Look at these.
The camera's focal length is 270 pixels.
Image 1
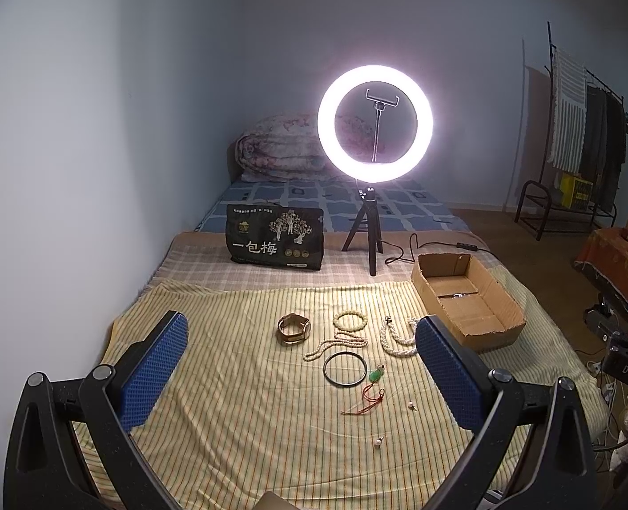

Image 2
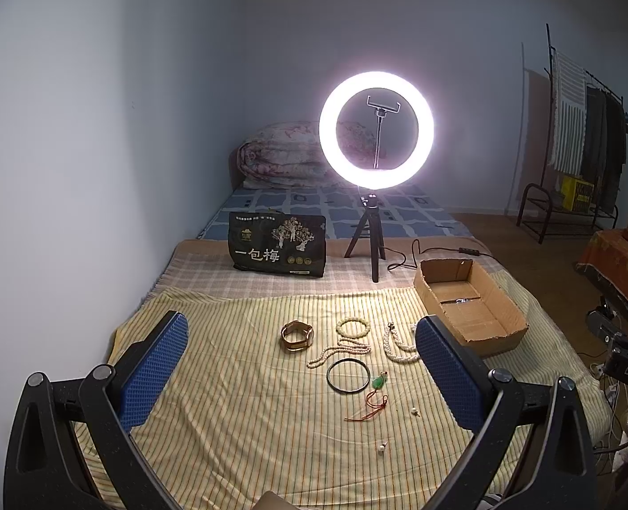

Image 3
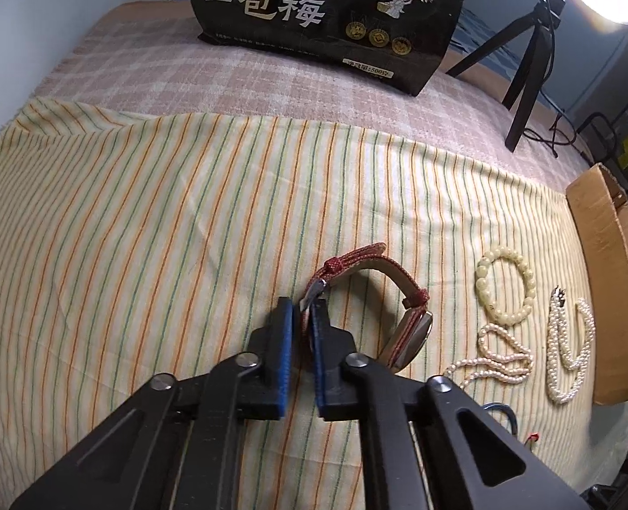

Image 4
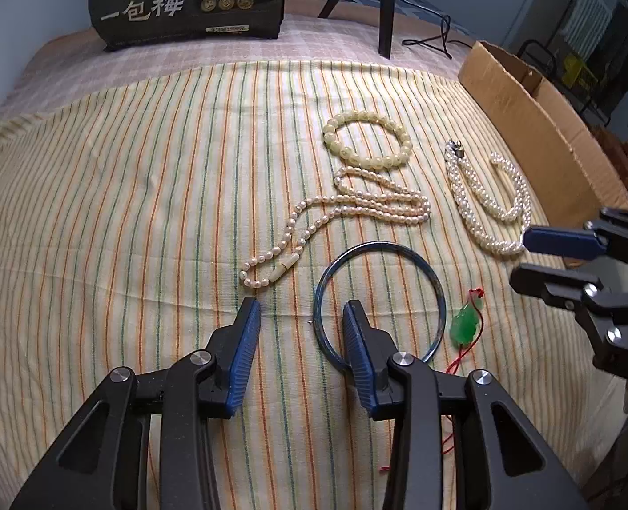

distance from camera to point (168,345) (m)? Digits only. 0.106
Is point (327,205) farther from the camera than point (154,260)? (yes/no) yes
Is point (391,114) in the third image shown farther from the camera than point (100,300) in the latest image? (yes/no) yes
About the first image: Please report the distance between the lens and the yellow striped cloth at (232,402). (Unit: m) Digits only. 0.355
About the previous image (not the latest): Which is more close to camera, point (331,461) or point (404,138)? point (331,461)
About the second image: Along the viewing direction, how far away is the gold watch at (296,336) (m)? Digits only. 0.496
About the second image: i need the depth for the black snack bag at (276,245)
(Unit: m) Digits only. 0.645
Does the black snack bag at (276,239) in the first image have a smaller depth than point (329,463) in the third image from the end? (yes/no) no
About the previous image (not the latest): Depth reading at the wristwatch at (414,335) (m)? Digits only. 0.107
